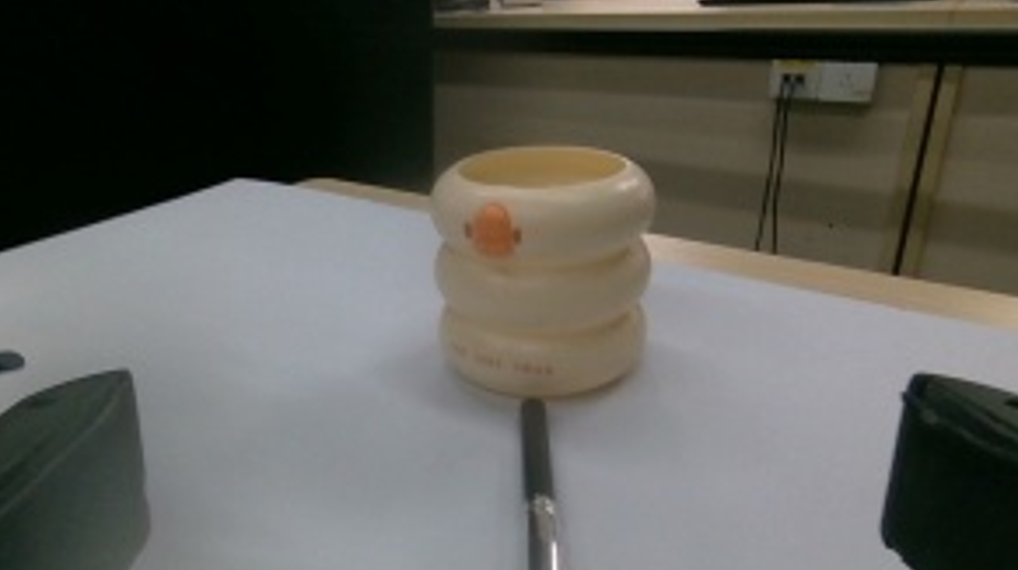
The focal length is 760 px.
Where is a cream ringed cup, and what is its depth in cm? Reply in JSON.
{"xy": [543, 271], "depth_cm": 32.4}
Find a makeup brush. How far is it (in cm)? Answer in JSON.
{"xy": [536, 533], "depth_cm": 26.0}
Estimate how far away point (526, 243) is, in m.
0.314
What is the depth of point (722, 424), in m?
0.329
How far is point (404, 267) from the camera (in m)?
0.518
